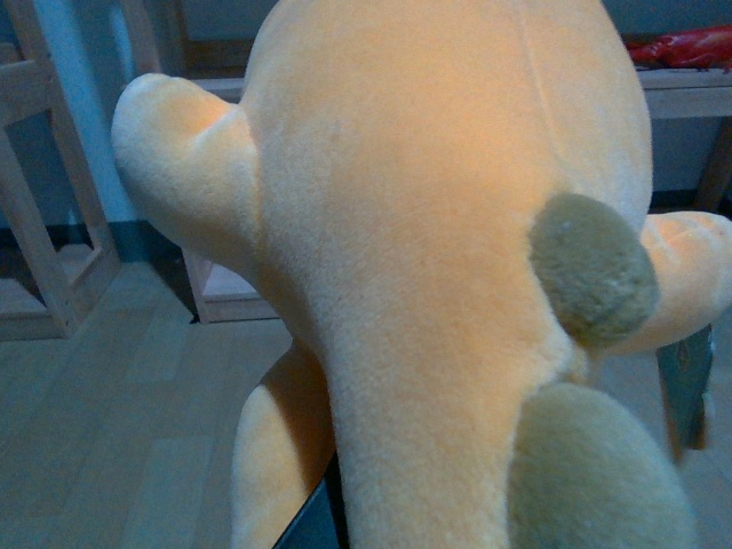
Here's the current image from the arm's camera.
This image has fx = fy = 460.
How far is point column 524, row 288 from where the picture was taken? ~61mm.
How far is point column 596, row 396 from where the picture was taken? ~60mm.
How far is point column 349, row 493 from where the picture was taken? ~64mm.
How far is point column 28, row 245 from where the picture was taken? ~900mm.
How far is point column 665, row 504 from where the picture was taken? ~49mm.
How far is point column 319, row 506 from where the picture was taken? ~67mm.
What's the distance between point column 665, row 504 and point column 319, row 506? ~44mm.
